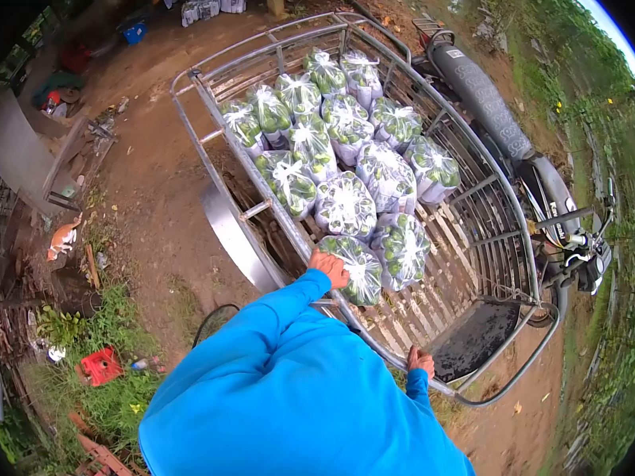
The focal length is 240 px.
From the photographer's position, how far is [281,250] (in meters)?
1.142

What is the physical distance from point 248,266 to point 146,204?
1.143 metres

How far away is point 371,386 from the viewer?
0.839 ft

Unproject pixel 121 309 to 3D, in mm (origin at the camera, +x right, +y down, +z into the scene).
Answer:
(-1374, 486, 1244)

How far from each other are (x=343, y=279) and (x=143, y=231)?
4.833 feet

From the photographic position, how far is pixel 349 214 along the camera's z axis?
890mm

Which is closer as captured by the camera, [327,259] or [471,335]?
[327,259]

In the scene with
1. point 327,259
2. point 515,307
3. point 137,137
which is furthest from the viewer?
point 137,137

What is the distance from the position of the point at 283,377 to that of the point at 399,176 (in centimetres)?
91.4

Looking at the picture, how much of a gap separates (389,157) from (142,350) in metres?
1.940

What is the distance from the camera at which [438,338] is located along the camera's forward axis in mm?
1017

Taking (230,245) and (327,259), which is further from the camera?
(230,245)

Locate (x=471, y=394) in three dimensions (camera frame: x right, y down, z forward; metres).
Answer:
(1.222, 1.204, 1.326)

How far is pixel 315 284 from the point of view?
1.799ft

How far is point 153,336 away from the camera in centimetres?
128.7

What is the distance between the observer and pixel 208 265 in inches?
53.18

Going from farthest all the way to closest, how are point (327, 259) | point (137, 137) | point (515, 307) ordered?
point (137, 137)
point (515, 307)
point (327, 259)

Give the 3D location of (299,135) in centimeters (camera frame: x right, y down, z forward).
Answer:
(-6.7, -39.2, 87.4)

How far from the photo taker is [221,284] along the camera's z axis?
136.2cm

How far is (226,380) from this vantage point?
18.0 cm

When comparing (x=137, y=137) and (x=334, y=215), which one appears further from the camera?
(x=137, y=137)

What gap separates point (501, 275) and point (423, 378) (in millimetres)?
723

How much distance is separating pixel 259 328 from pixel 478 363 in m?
0.816
